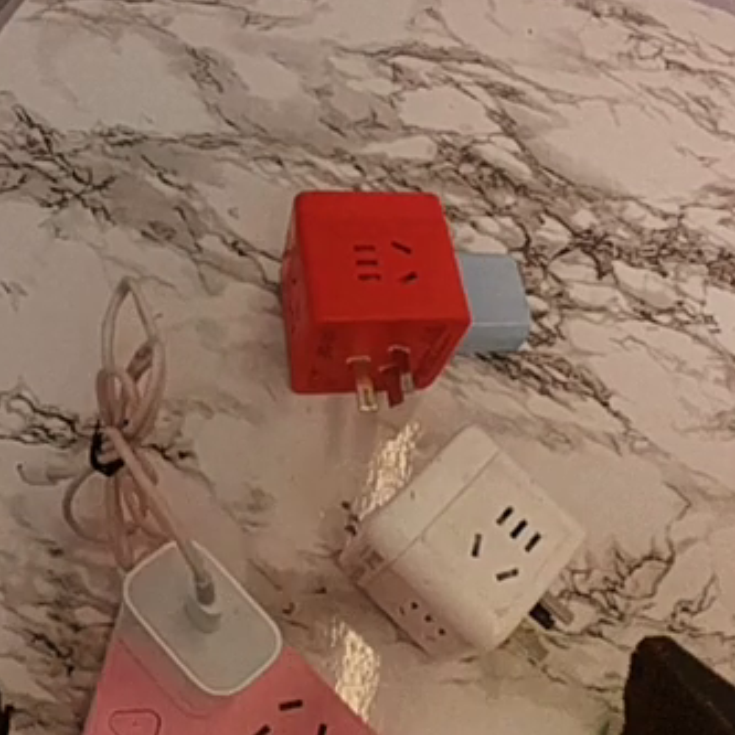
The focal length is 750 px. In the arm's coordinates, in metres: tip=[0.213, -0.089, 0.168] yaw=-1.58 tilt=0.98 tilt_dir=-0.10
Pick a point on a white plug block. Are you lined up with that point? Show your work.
White plug block: at (199, 667)
Spot straight below the gripper: (253, 708)
Gap right in the picture ≈ -0.017 m
Gap up in the picture ≈ 0.010 m
Picture right, in the arm's axes = (cos(yaw), sin(yaw)) = (cos(-1.58), sin(-1.58)) = (-0.009, -1.000)
Picture up, in the arm's axes = (-sin(yaw), cos(yaw)) = (1.000, -0.009)
Move = gap right · picture right + gap up · picture up = -0.017 · (-0.009, -1.000) + 0.010 · (1.000, -0.009) = (0.010, 0.017) m
Target = tip + move = (0.213, -0.089) + (0.010, 0.017) = (0.223, -0.072) m
Length of the move = √(0.010² + 0.017²) = 0.01972 m
Lined up (within 0.02 m)? 0.01972 < 0.02, so yes
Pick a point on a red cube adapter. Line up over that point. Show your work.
Red cube adapter: at (376, 316)
Spot straight below the gripper: (253, 708)
Gap right in the picture ≈ 0.038 m
Gap up in the picture ≈ 0.128 m
Picture right, in the arm's axes = (cos(yaw), sin(yaw)) = (cos(-1.58), sin(-1.58)) = (-0.009, -1.000)
Picture up, in the arm's axes = (-sin(yaw), cos(yaw)) = (1.000, -0.009)
Move = gap right · picture right + gap up · picture up = 0.038 · (-0.009, -1.000) + 0.128 · (1.000, -0.009) = (0.128, -0.039) m
Target = tip + move = (0.213, -0.089) + (0.128, -0.039) = (0.341, -0.128) m
Length of the move = √(0.128² + (-0.039)²) = 0.134 m
Lined up already (within 0.02 m)? 0.134 ≥ 0.02, so no
